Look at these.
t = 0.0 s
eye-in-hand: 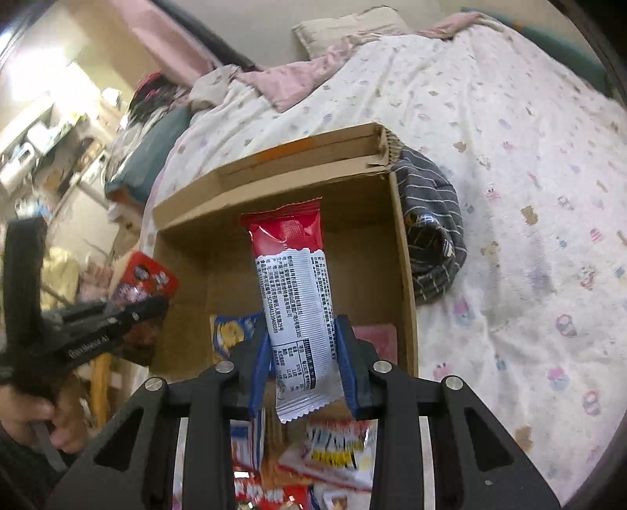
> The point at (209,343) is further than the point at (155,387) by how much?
Roughly 0.263 metres farther from the camera.
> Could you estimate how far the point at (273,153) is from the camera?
I'd estimate 0.362 metres.
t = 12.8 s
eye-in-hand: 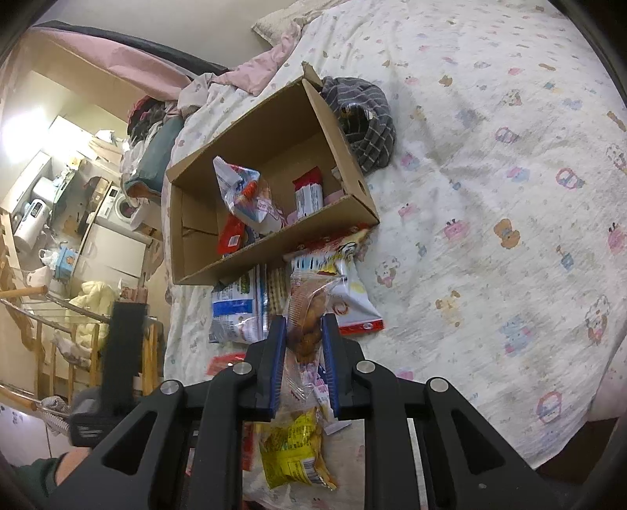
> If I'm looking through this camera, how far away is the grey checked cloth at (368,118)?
It's roughly 0.252 metres from the lens.
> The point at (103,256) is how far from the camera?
Looks like 1.944 metres.
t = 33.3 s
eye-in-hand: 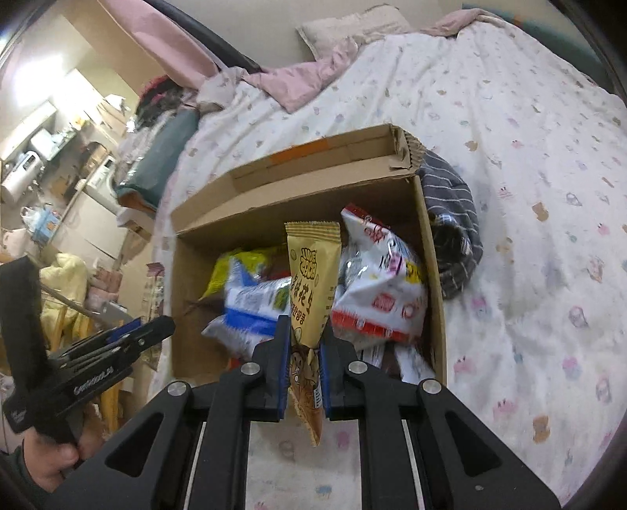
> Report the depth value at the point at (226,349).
Looks like 0.323 metres.
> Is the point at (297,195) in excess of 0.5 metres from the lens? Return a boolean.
false
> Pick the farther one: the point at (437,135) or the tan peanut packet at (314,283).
The point at (437,135), I'd say.
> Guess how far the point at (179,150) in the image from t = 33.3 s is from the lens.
Its depth is about 0.565 metres.
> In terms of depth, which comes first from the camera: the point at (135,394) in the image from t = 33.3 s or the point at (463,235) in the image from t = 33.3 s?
The point at (463,235) in the image from t = 33.3 s is closer to the camera.
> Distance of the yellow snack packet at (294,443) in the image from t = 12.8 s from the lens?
The depth is 0.177 metres.
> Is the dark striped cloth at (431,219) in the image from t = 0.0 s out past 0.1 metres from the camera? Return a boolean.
true
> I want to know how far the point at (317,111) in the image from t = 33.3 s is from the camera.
0.522 metres from the camera.
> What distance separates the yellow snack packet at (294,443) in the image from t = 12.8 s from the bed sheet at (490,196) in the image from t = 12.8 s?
Roughly 0.292 metres.
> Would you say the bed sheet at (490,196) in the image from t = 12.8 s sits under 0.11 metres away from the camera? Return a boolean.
false
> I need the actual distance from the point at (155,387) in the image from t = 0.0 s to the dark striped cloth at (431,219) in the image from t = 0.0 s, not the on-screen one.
I get 0.249 metres.
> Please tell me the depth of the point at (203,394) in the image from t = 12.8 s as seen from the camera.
Around 0.066 metres.
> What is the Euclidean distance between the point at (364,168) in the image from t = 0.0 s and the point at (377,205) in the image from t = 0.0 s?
Estimated: 0.042 metres.
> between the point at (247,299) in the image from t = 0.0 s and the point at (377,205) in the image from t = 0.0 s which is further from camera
I think the point at (247,299) in the image from t = 0.0 s.
